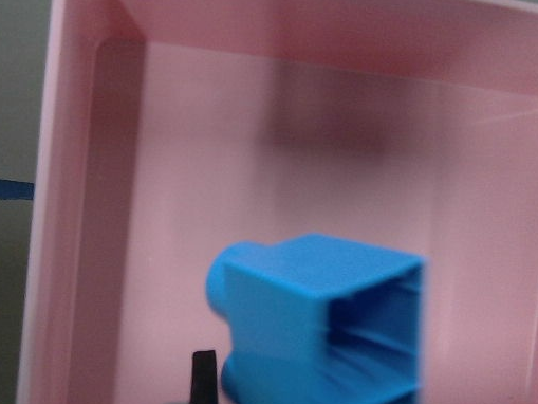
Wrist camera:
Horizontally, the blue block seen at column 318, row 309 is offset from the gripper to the right.
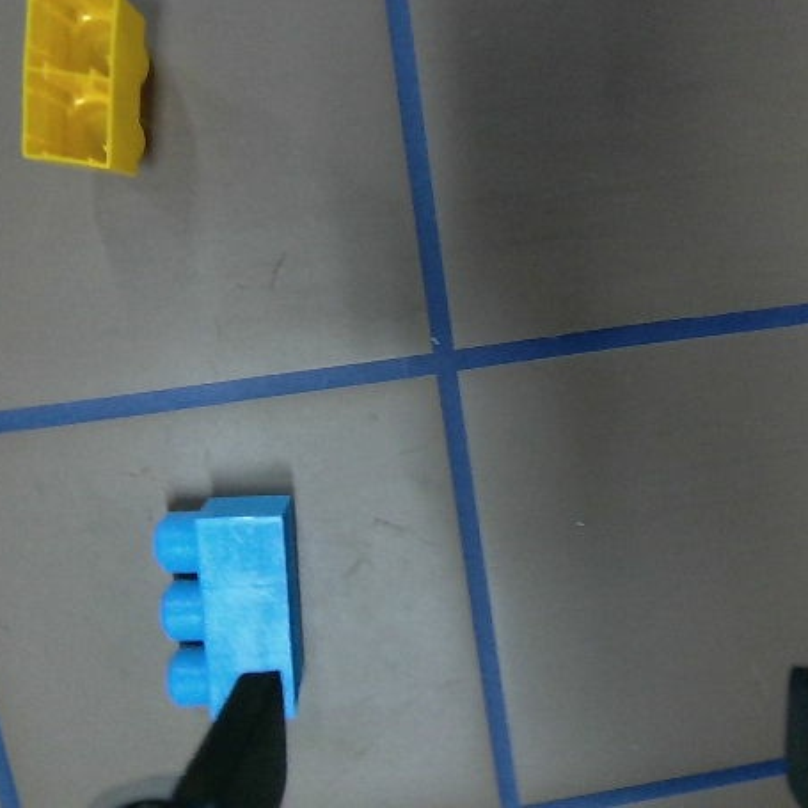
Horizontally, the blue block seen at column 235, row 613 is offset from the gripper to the left.
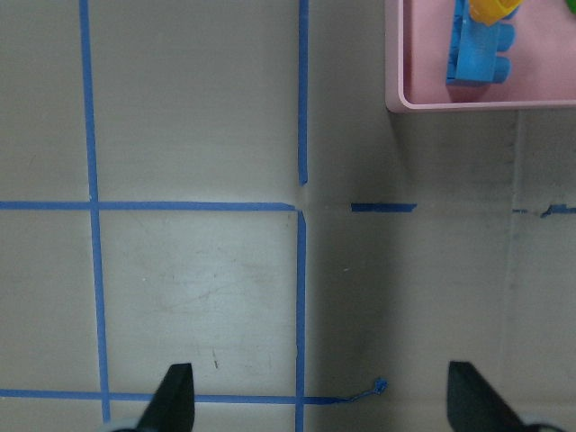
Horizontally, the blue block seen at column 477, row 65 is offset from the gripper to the right.
